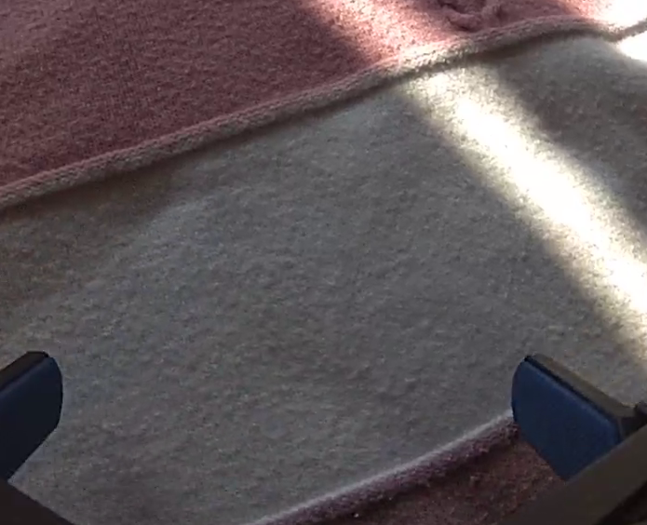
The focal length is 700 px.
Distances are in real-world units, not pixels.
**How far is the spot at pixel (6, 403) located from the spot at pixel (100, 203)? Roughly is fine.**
7 cm

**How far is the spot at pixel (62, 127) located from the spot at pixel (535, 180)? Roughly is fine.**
14 cm

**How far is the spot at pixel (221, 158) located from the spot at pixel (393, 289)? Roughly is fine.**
6 cm

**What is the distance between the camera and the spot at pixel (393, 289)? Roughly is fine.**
The spot at pixel (393, 289) sits about 18 cm away.

